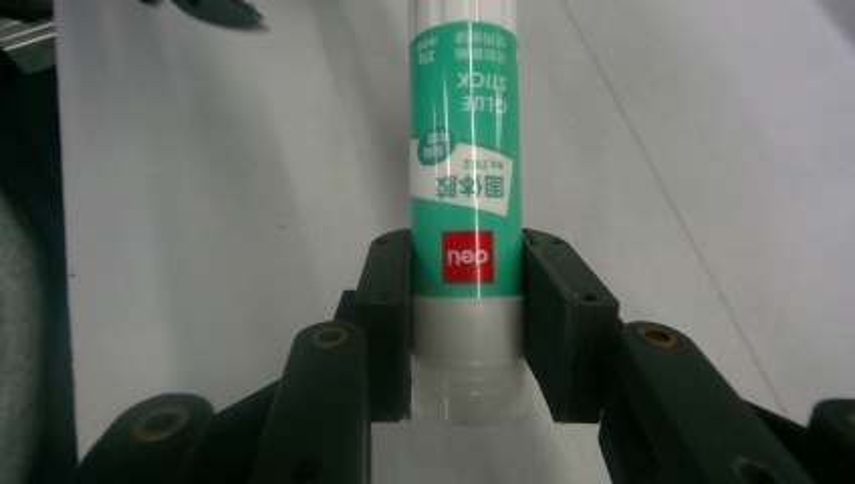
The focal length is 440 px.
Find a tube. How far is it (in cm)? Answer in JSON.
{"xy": [464, 134], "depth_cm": 7.7}
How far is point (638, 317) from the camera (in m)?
0.133
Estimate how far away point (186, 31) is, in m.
0.177
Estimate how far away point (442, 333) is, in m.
0.077
